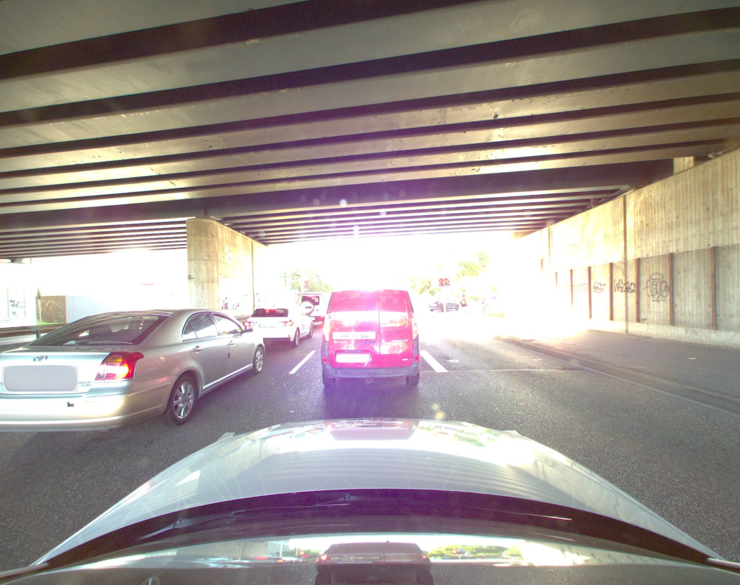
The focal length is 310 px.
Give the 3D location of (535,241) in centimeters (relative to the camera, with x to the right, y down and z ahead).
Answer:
(841, -258, 1596)

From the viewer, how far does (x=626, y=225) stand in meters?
10.4

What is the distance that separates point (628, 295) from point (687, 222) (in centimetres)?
272

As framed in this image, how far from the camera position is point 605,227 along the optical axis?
36.8 ft

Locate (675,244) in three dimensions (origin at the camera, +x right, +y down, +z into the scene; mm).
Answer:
(8438, -1309, 8699)

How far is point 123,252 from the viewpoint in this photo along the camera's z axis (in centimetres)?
2173

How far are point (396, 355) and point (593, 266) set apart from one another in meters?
10.6

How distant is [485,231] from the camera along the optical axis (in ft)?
59.7

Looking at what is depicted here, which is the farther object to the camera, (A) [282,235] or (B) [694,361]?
(A) [282,235]

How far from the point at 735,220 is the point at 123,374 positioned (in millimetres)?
11965

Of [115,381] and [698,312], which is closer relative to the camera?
[115,381]

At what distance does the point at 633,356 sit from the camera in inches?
270

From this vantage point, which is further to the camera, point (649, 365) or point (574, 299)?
point (574, 299)

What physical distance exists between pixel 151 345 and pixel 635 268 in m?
12.8

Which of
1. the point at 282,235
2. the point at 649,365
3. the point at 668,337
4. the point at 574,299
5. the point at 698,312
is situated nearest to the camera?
the point at 649,365

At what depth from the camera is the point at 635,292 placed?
394 inches

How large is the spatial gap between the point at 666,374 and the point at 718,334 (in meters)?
3.98

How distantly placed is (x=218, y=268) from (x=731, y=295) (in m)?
15.9

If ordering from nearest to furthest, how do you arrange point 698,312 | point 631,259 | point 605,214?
1. point 698,312
2. point 631,259
3. point 605,214

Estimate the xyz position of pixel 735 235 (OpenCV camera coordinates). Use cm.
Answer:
(842, -129, 727)

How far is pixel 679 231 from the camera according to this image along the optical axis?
338 inches

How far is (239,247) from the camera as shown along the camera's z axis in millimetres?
15033

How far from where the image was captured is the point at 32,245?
1816cm
